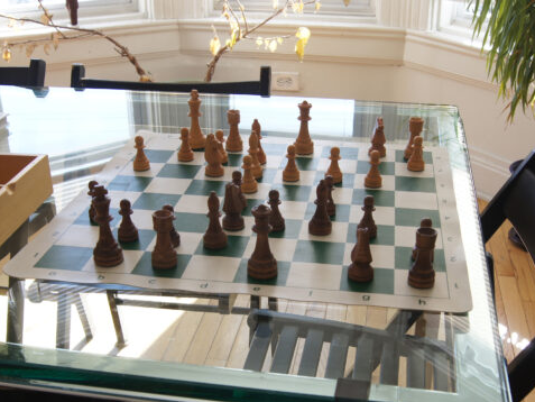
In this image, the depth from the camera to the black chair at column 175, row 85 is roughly 2.2m.
